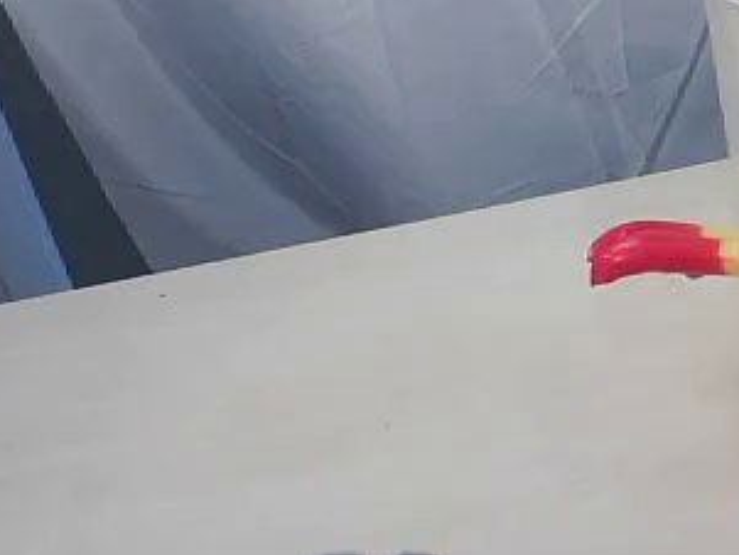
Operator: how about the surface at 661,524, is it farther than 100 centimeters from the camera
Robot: No.
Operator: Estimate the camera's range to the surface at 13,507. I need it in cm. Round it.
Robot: 53 centimeters.
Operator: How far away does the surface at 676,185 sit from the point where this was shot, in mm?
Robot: 677 millimeters.
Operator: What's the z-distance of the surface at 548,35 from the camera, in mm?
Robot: 822 millimeters.
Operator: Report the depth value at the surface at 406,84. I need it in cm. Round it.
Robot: 87 centimeters.
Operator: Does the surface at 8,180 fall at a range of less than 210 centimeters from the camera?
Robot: Yes.
